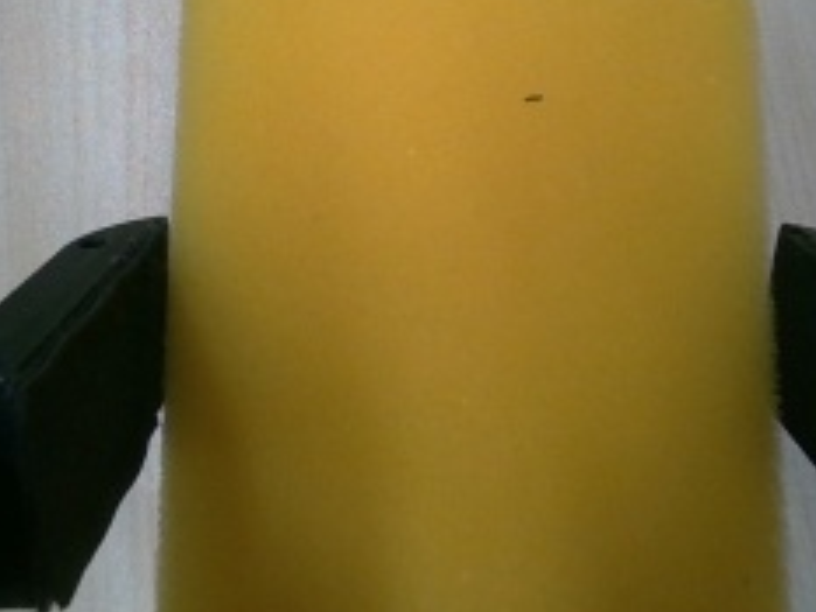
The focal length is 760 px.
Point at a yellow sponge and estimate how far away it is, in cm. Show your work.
Position in the image: (471, 389)
Endpoints: (173, 255), (761, 255)
Size in the image = 761 − 173 = 588 px
Physical size ≈ 5.9 cm
Depth = focal length × physical size ÷ size in the image = 760 × 5.9 ÷ 588 = 7.6 cm
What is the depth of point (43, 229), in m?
0.126
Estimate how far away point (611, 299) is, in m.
0.074
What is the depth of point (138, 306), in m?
0.079
